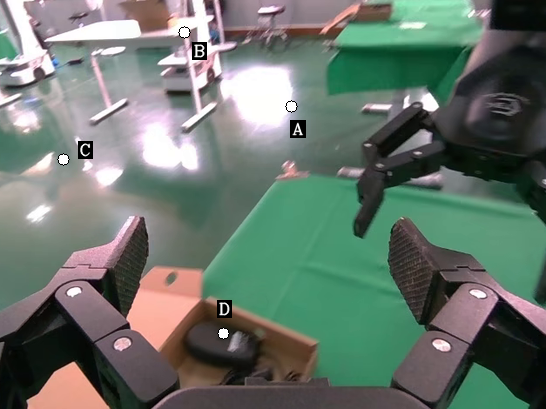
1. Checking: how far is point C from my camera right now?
2.45 meters.
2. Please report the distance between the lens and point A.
2.90 meters.
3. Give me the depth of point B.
2.29 meters.
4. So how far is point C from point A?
1.67 meters.
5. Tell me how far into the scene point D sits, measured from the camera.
0.52 meters.
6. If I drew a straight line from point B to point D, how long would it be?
2.22 meters.
